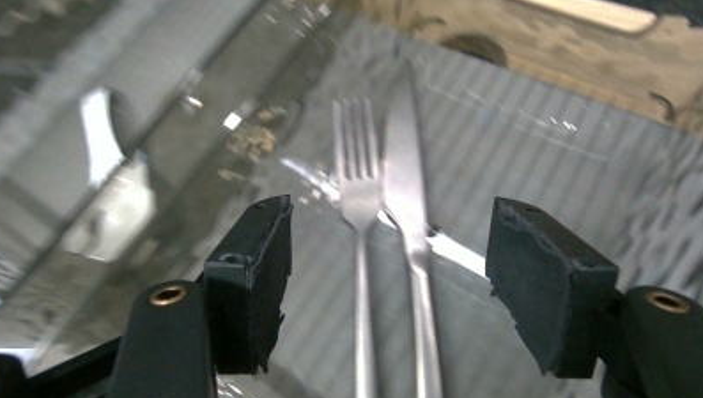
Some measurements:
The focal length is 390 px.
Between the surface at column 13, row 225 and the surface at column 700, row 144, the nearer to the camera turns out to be the surface at column 700, row 144.
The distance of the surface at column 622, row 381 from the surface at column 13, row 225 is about 297 mm.
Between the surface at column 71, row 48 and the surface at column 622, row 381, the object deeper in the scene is the surface at column 71, row 48.
